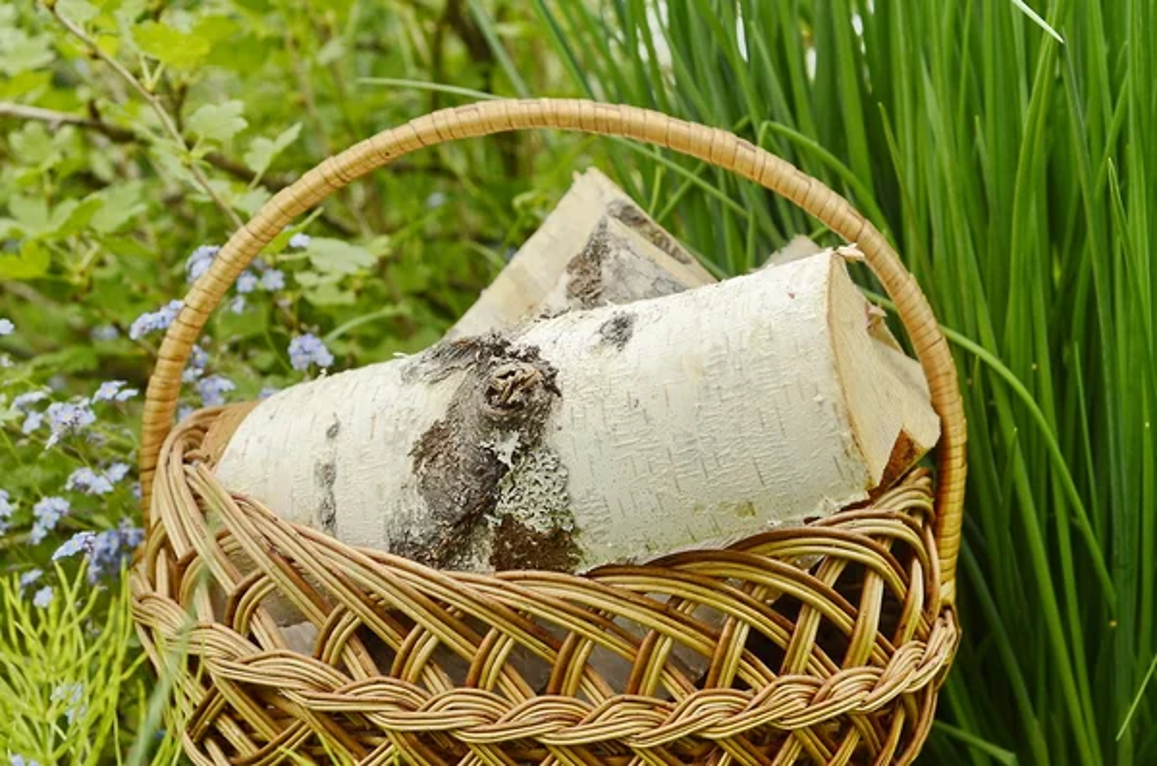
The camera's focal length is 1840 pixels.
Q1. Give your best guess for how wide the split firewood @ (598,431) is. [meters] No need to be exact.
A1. 0.11 m

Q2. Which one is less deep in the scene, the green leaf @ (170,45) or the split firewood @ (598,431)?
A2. the split firewood

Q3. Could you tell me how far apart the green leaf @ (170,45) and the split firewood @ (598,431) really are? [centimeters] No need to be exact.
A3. 41 cm

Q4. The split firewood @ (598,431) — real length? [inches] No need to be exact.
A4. 12 in

